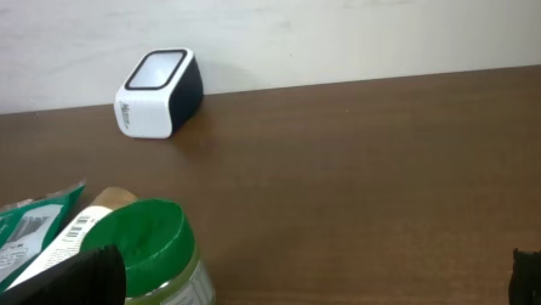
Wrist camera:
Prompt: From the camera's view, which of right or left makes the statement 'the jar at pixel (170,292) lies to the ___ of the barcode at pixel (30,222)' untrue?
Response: Left.

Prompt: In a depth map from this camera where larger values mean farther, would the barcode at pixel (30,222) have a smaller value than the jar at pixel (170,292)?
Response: No.

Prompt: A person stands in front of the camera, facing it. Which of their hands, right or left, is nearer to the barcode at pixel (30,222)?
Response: Right.

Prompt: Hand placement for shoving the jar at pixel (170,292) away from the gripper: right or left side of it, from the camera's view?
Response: Right.

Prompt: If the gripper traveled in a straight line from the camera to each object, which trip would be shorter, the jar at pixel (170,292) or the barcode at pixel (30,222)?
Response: The jar.

